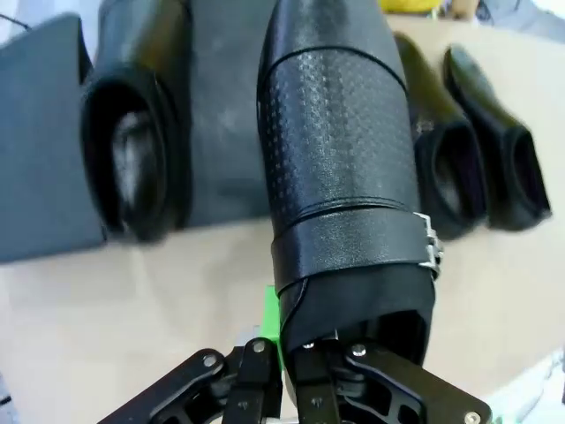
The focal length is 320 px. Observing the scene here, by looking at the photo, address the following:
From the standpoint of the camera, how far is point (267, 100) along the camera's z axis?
0.432 ft

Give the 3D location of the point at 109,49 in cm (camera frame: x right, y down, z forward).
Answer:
(-13.1, -12.4, 18.8)

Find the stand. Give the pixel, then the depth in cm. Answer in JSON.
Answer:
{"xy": [225, 132], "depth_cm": 28.2}

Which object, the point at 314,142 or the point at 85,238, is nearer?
the point at 314,142

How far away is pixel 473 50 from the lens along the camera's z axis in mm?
410

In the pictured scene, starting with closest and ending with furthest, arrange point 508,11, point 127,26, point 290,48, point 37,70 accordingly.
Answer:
1. point 290,48
2. point 127,26
3. point 37,70
4. point 508,11

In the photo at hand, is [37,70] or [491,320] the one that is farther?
[491,320]

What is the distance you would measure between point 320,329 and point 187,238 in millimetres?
280

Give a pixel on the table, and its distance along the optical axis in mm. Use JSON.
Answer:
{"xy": [107, 300], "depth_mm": 337}

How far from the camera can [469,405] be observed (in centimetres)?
6.7

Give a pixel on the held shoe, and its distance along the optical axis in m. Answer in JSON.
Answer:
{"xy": [341, 159], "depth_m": 0.114}

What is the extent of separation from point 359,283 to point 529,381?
2.594ft

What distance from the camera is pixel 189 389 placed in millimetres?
91

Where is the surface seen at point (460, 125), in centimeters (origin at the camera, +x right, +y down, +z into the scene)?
(17.7, -9.4, 28.7)

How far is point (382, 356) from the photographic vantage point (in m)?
0.09

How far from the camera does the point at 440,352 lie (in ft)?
1.23

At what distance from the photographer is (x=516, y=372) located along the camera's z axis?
1.267ft

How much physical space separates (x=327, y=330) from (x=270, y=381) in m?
0.03

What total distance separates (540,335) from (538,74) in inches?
18.65

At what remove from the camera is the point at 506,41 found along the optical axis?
0.42m
